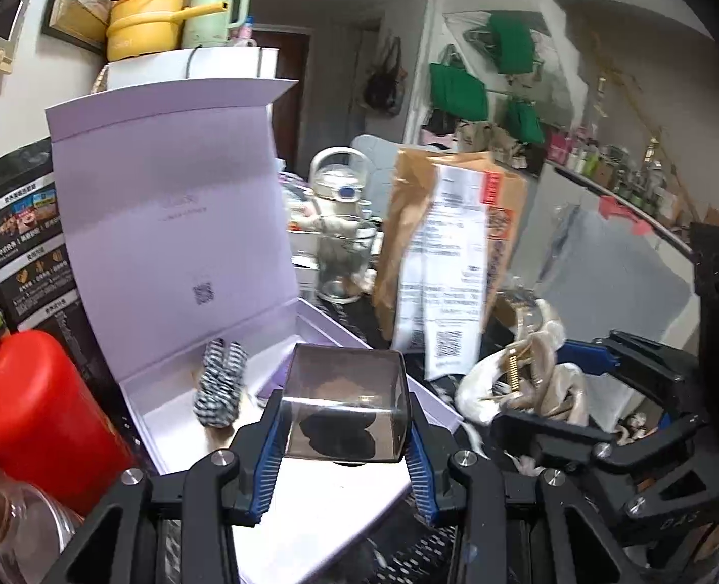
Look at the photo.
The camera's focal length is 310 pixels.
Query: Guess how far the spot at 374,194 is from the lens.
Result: 82 centimeters
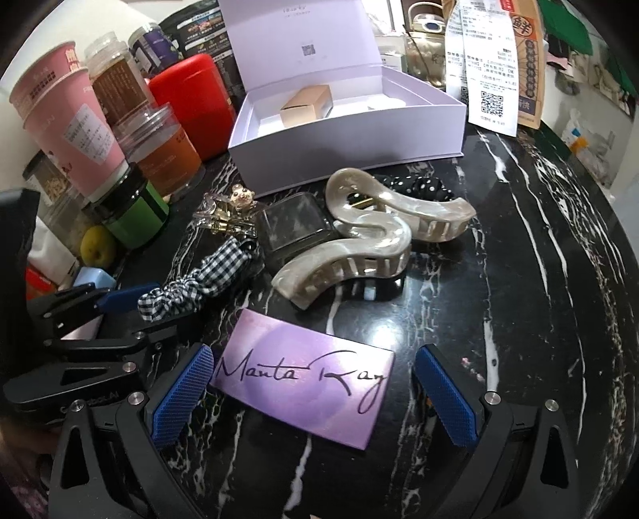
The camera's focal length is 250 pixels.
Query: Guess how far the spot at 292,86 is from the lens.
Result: 30 centimeters
